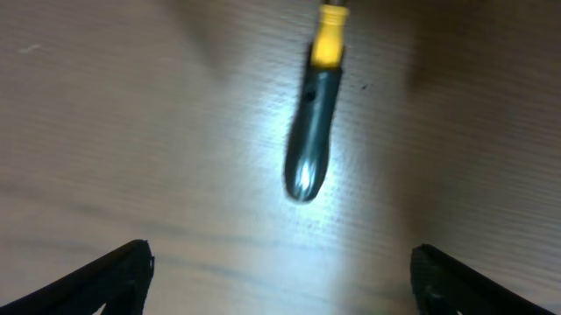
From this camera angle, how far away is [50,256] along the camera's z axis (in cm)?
24.1

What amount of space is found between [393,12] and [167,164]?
14.6 cm

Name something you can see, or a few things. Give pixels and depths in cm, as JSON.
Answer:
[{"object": "yellow collar", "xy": [329, 44], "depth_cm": 11.9}]

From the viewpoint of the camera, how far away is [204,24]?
12.9cm

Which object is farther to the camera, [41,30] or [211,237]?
[211,237]

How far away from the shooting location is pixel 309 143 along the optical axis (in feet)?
0.461

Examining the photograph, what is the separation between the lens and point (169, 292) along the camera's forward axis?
0.838ft

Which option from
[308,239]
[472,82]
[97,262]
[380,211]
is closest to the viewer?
[97,262]

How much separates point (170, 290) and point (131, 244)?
0.198m

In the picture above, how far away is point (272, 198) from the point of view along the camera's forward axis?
0.183 m

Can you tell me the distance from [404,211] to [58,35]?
0.212 m

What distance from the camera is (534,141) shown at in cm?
14.6

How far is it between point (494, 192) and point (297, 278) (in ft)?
0.492

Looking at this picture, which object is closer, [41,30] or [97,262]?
[97,262]

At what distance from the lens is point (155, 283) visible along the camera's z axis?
0.249m

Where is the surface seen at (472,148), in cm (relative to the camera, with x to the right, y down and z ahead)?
(10.2, -0.5, 15.1)

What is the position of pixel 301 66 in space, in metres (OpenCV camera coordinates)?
(0.009, -0.043, 0.136)

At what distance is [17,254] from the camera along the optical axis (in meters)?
0.243
